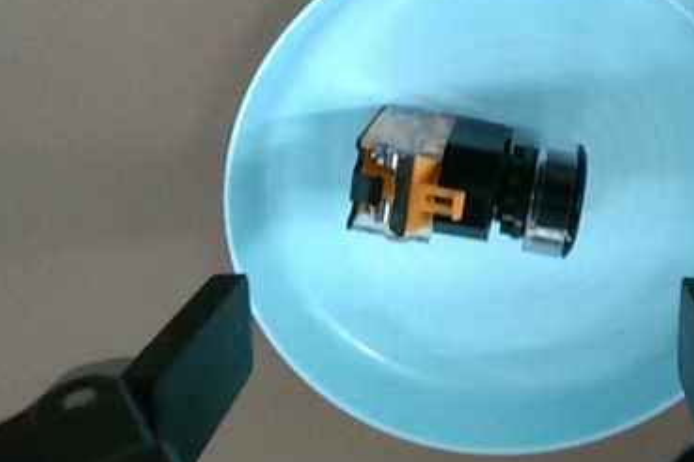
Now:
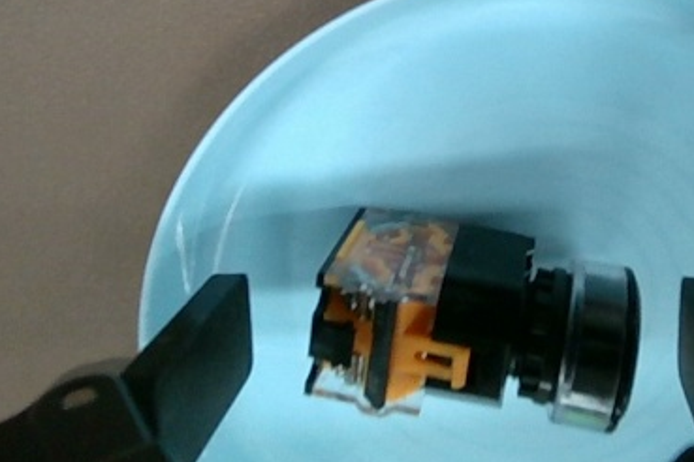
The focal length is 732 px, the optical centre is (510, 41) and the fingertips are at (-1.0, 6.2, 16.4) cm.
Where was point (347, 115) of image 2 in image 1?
[371, 37]
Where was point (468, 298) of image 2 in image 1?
[463, 159]
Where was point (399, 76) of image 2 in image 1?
[411, 6]
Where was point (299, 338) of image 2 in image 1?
[342, 191]
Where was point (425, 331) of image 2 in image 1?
[433, 180]
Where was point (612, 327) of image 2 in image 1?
[565, 181]
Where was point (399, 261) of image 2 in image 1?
[414, 136]
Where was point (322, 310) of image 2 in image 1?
[359, 167]
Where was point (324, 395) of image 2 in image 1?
[360, 229]
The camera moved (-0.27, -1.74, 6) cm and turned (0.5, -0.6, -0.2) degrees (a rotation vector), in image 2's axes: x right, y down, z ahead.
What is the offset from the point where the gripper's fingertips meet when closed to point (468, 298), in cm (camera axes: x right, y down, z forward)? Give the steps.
Match in image 1: (463, 159)
Lens distortion: small
Without the rotation = (463, 159) rotated by (-0.5, 0.6, 0.2) degrees = (470, 165)
Disparity in y = 165 - 298 = -133 px
Pixels from centre = 165 - 41 = 124 px
Depth = (focal length × move down - pixels from centre × move ahead) / disparity = (732 × (-1.74) - 124 × 6) / (-133) = (-1273.68 - 744) / (-133) = -2017.68 / (-133) = 15.2 cm
Right of the camera = (x - centre x) × depth / focal length = (468 - 510) × 15.2 / 732 = -0.9 cm
Down from the camera = (y - centre y) × depth / focal length = (298 - 41) × 15.2 / 732 = 5.3 cm
Offset = (right, down, depth) - fingertips = (-0.9, 5.3, 15.2) - (-1.0, 6.2, 16.4) = (0.1, -0.9, -1.2) cm
Is that point where the fingertips would close? yes
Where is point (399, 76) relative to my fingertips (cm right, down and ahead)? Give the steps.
Match in image 1: (411, 6)
Lens distortion: small
Without the rotation = (411, 6) rotated by (-0.5, 0.6, 0.2) degrees = (419, 12)
Disparity in y = 12 - 76 = -64 px
Pixels from centre = 12 - 41 = -29 px
Depth = (focal length × move down - pixels from centre × move ahead) / disparity = (732 × (-1.74) - (-29) × 6) / (-64) = (-1273.68 - (-174)) / (-64) = -1099.68 / (-64) = 17.2 cm
Right of the camera = (x - centre x) × depth / focal length = (399 - 510) × 17.2 / 732 = -2.6 cm
Down from the camera = (y - centre y) × depth / focal length = (76 - 41) × 17.2 / 732 = 0.8 cm
Offset = (right, down, depth) - fingertips = (-2.6, 0.8, 17.2) - (-1.0, 6.2, 16.4) = (-1.6, -5.4, 0.8) cm
Is that point where the fingertips would close? no
